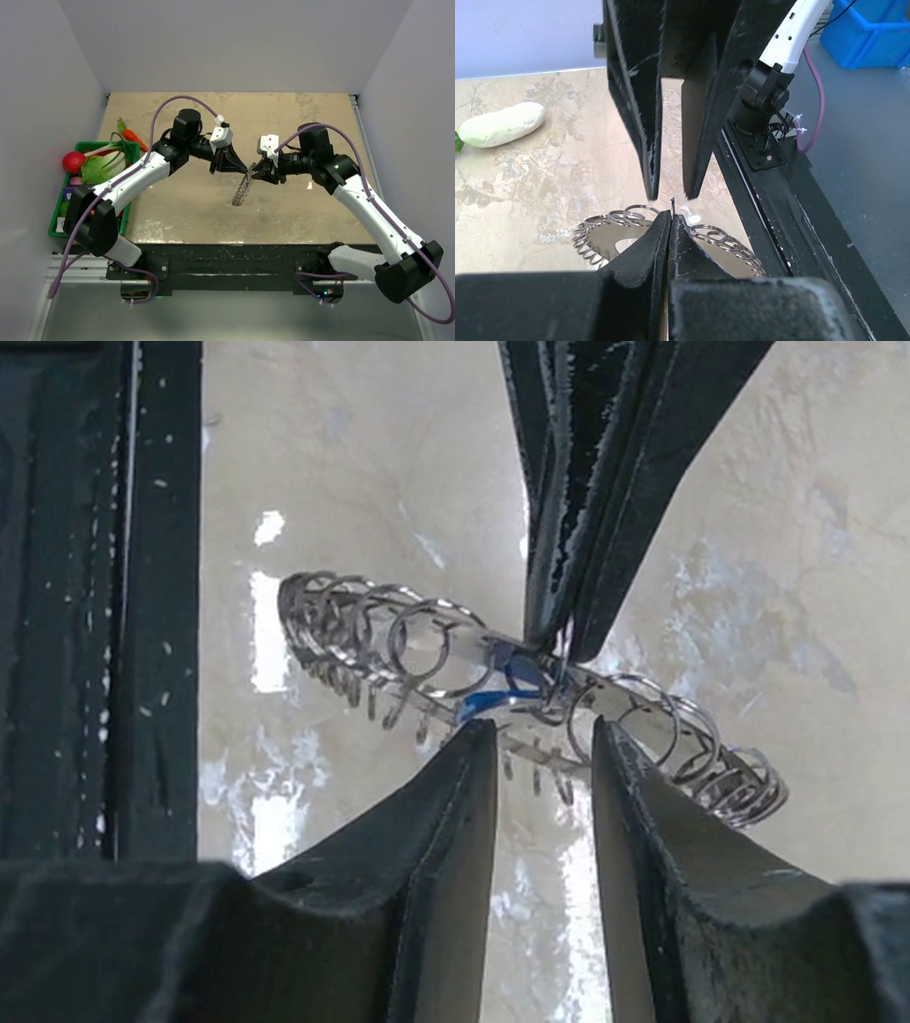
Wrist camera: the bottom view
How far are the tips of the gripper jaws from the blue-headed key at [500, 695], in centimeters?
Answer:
1.6
